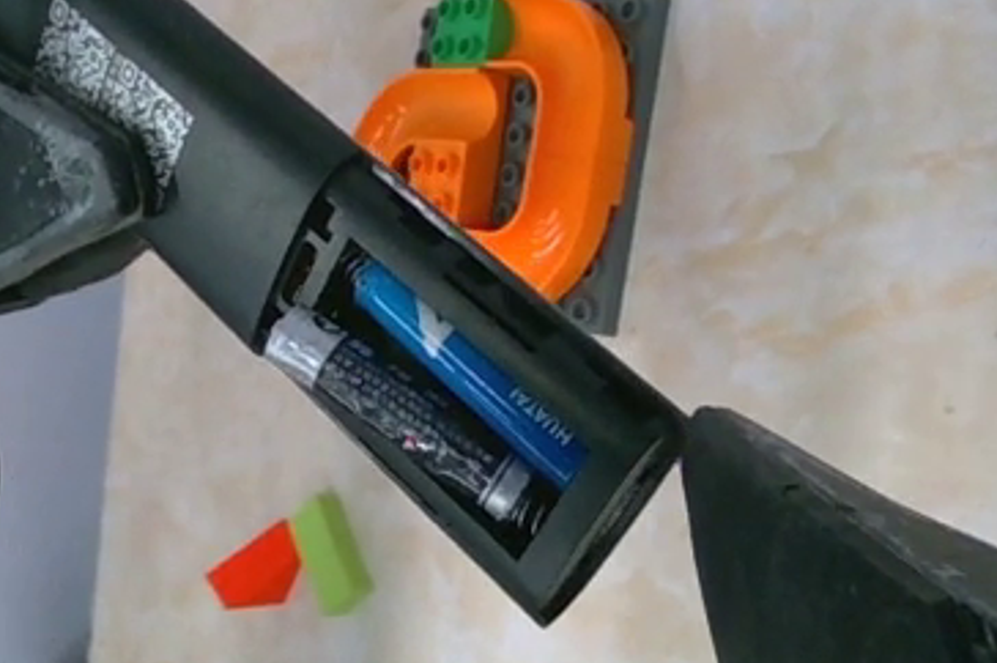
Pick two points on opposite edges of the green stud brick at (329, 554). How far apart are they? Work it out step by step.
Actual size ≈ 5.2 cm
Edge pixels: (309, 502), (350, 609)
Apparent size = √((350 - 309)² + (609 - 502)²) = 115 px
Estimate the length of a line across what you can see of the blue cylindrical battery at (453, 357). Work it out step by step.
Actual size ≈ 4.2 cm
Edge pixels: (357, 269), (577, 471)
Apparent size = √((577 - 357)² + (471 - 269)²) = 299 px
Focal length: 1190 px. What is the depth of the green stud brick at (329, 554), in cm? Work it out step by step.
Distance from the camera = focal length · actual size / apparent size = 1190 · 5.2 / 115 = 53.8 cm
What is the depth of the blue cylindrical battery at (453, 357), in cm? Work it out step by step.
Distance from the camera = focal length · actual size / apparent size = 1190 · 4.2 / 299 = 16.7 cm
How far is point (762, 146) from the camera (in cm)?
40.0
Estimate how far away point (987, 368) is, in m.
0.34
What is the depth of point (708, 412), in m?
0.14
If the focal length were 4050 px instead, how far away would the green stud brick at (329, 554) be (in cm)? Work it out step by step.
Distance from the camera = focal length · actual size / apparent size = 4050 · 5.2 / 115 = 183.1 cm
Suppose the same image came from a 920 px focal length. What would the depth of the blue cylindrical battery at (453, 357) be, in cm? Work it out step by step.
Distance from the camera = focal length · actual size / apparent size = 920 · 4.2 / 299 = 12.9 cm
